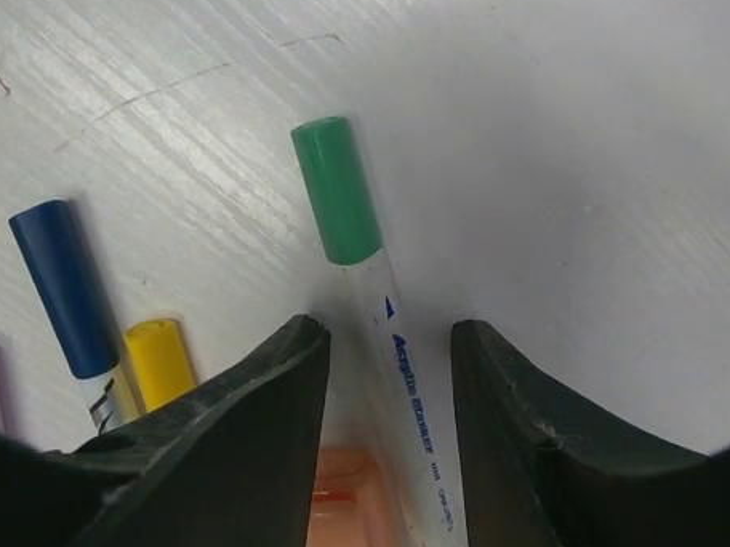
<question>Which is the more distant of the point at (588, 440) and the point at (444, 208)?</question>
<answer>point at (444, 208)</answer>
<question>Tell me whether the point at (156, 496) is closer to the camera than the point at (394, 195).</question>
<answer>Yes</answer>
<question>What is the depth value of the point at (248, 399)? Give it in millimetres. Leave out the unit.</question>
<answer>91</answer>
